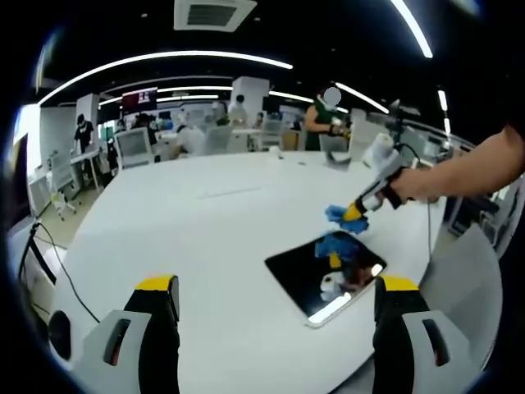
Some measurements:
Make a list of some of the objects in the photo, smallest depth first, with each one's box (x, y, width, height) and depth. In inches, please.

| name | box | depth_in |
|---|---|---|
| black tablet | [265, 231, 121, 96] | 10.0 |
| gray office chair | [114, 127, 40, 43] | 55.8 |
| gray office chair | [319, 135, 30, 17] | 63.8 |
| gray office chair | [203, 126, 30, 29] | 80.6 |
| gray office chair | [256, 120, 27, 31] | 119.0 |
| wall-mounted monitor | [262, 96, 20, 17] | 152.7 |
| gray office chair | [188, 109, 17, 17] | 187.0 |

